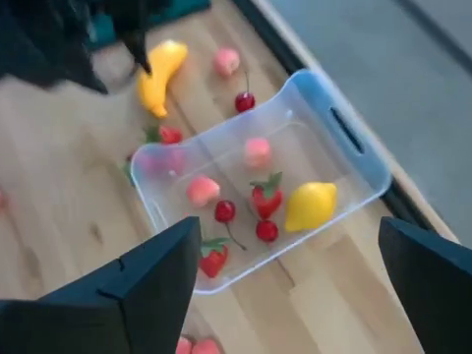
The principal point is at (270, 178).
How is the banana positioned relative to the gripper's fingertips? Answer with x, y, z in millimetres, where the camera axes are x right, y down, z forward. (-135, -136, 253)
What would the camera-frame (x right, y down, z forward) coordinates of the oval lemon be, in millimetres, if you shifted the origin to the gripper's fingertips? (27, 9, 192)
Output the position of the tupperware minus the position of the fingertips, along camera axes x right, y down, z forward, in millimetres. (64, -58, 218)
